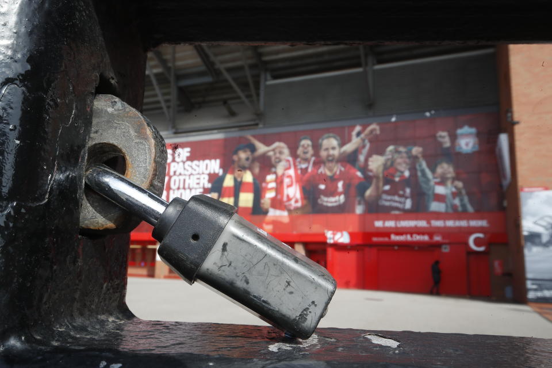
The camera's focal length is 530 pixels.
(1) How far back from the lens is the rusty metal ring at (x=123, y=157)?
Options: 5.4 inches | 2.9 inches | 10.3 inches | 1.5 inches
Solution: 10.3 inches
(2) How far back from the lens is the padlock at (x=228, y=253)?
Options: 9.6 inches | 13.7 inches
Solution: 9.6 inches
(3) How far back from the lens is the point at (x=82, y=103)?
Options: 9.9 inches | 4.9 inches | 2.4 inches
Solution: 9.9 inches
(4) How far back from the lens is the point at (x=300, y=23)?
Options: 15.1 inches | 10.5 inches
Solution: 10.5 inches
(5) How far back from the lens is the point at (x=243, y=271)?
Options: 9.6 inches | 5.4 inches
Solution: 9.6 inches
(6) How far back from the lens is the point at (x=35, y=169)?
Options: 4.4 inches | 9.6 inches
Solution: 9.6 inches
